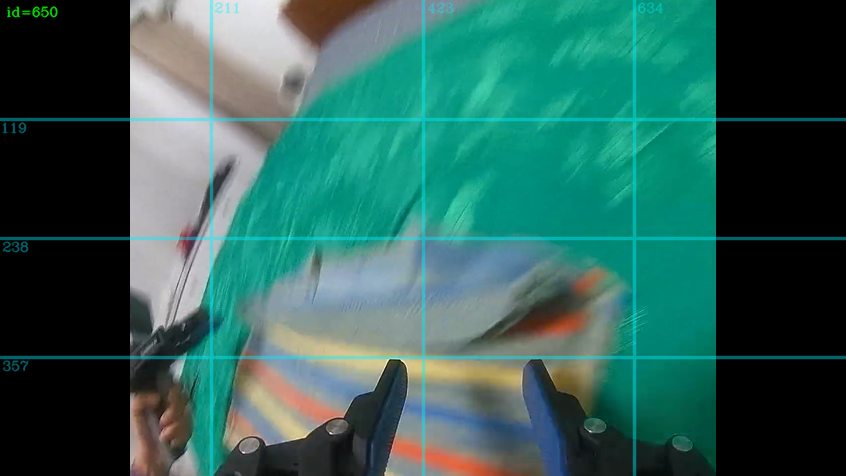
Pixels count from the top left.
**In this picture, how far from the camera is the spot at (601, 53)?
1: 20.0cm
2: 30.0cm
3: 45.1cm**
1

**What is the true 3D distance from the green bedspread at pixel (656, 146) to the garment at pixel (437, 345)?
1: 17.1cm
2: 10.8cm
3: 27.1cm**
1

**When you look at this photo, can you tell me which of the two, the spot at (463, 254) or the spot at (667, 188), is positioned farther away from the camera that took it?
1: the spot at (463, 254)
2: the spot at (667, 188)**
1

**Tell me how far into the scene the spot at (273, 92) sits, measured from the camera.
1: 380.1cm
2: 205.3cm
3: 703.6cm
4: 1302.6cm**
2

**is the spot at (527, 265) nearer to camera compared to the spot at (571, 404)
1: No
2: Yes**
1

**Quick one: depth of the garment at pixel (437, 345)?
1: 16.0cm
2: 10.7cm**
1

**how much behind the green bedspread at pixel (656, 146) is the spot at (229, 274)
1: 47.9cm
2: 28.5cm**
1

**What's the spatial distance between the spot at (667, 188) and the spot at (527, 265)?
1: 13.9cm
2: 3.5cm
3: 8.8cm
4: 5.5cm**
3

